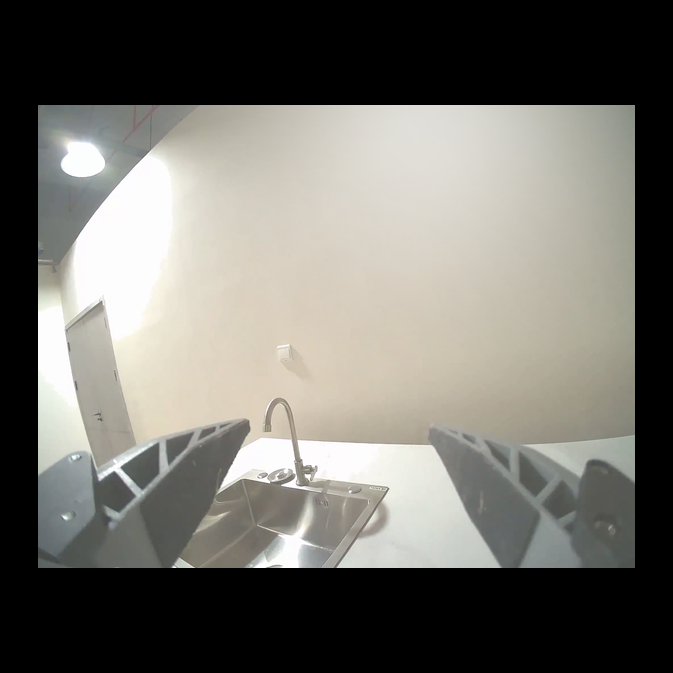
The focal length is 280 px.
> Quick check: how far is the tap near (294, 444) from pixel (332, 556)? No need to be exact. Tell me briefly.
Roughly 14in in a straight line.
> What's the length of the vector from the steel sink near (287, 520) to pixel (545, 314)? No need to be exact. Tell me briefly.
About 44in.
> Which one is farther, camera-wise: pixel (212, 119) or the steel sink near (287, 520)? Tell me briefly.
pixel (212, 119)
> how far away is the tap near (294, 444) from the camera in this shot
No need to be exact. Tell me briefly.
Looks like 32in.
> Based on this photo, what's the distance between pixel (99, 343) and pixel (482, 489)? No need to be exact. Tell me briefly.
Close to 129in.
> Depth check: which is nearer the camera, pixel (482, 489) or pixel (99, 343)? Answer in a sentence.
Pixel (482, 489) is in front.
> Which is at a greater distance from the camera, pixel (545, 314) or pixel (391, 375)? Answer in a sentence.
Pixel (391, 375) is deeper.
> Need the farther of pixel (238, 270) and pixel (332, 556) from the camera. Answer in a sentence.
Pixel (238, 270) is further.
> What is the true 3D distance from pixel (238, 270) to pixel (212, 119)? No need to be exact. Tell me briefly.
Close to 39in.
